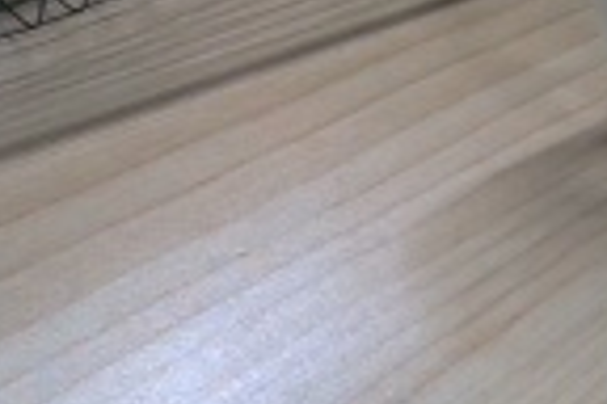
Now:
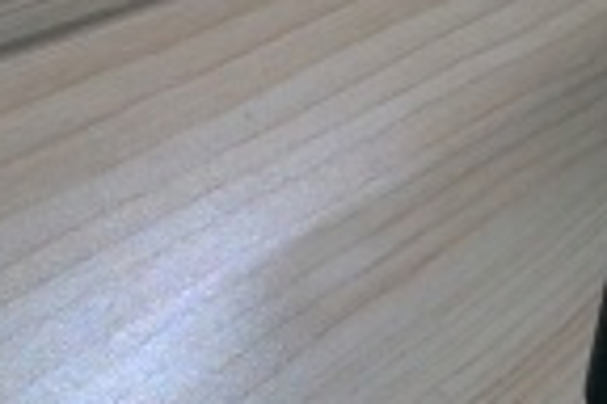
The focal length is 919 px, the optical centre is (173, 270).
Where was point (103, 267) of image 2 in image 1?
[215, 320]
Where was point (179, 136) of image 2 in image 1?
[278, 199]
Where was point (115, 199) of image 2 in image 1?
[224, 257]
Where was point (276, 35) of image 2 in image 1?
[363, 105]
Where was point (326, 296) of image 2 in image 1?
[422, 352]
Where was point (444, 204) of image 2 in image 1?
[528, 266]
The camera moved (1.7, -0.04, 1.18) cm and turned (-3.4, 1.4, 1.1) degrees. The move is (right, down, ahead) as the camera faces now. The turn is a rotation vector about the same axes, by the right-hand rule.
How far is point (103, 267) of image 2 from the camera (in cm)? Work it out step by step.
Same point in image 1: (215, 320)
Lens distortion: small
Corrected for the turn = (215, 320) rotated by (3.4, -1.4, -1.1) degrees = (193, 265)
Disparity in x = 193 − 103 = 90 px
Pixels from centre = 193 − 173 = 20 px
Depth = (focal length × move right − pixels from centre × move ahead) ÷ disparity = (919 × 1.7 − 20 × 1.18) ÷ 90 = (1562.3 − 23.6) ÷ 90 = 1538.7 ÷ 90 = 17.1 cm
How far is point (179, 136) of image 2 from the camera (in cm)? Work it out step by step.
Same point in image 1: (278, 199)
Lens distortion: small
Corrected for the turn = (278, 199) rotated by (3.4, -1.4, -1.1) degrees = (254, 142)
Disparity in x = 254 − 179 = 75 px
Pixels from centre = 254 − 173 = 81 px
Depth = (focal length × move right − pixels from centre × move ahead) ÷ disparity = (919 × 1.7 − 81 × 1.18) ÷ 75 = (1562.3 − 95.58) ÷ 75 = 1466.72 ÷ 75 = 19.6 cm
